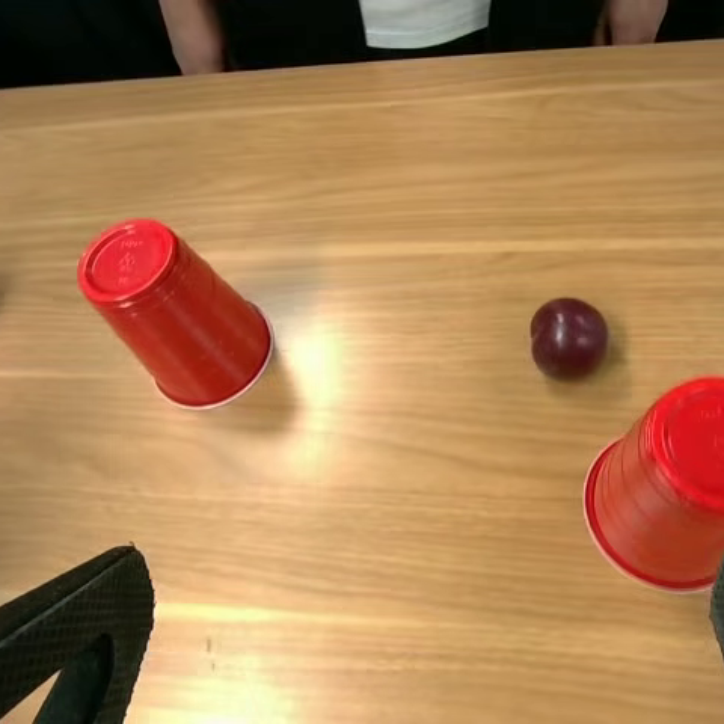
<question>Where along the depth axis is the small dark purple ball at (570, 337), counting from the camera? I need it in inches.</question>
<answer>14.3</answer>
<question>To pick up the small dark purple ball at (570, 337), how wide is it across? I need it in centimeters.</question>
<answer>4.9</answer>
